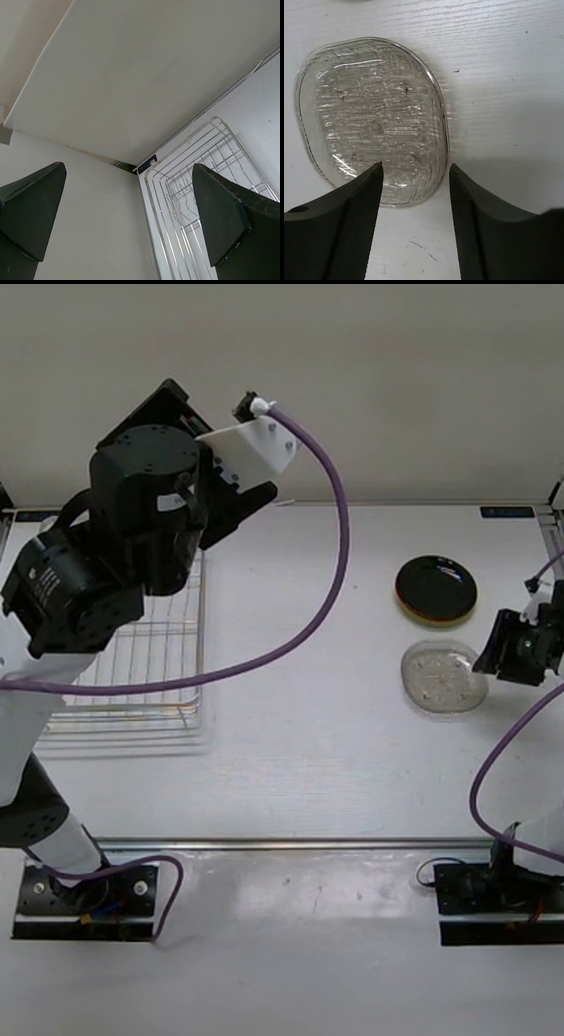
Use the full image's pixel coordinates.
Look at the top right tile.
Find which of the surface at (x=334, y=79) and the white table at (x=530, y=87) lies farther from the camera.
The surface at (x=334, y=79), by depth.
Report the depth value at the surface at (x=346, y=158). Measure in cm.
23.8 centimetres.
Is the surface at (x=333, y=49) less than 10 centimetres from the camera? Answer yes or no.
no
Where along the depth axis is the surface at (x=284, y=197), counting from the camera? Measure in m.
About 0.294 metres from the camera.
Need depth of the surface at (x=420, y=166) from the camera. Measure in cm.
Somewhere near 21.1 centimetres.
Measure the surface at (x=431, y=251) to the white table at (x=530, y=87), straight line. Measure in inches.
It's about 7.3 inches.
